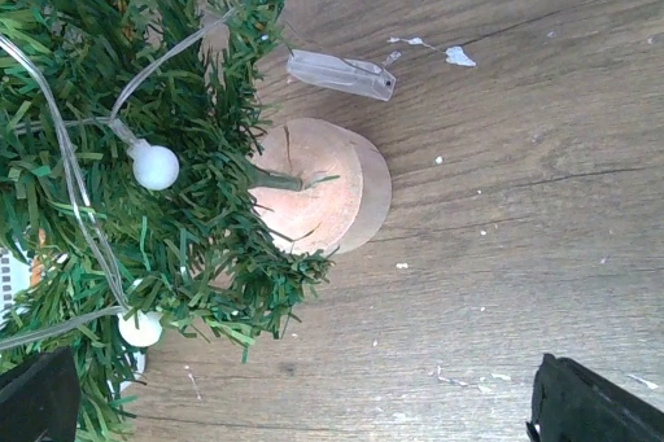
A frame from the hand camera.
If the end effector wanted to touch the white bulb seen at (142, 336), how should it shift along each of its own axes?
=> Shift 59 mm to the left, 36 mm down and 59 mm forward.
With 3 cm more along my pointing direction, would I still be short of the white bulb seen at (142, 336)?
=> yes
